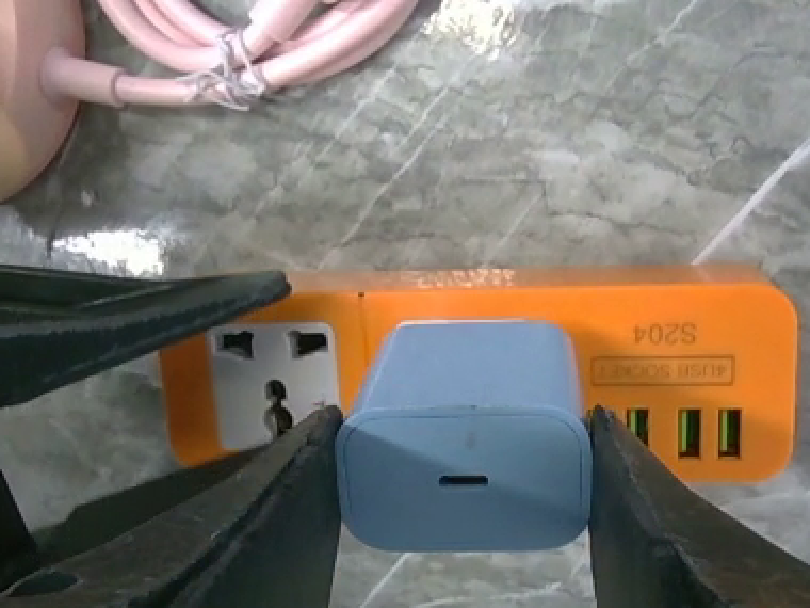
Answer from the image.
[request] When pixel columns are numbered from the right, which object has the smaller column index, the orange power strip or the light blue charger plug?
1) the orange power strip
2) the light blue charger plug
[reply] 1)
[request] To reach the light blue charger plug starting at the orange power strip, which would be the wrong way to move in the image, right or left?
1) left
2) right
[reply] 2)
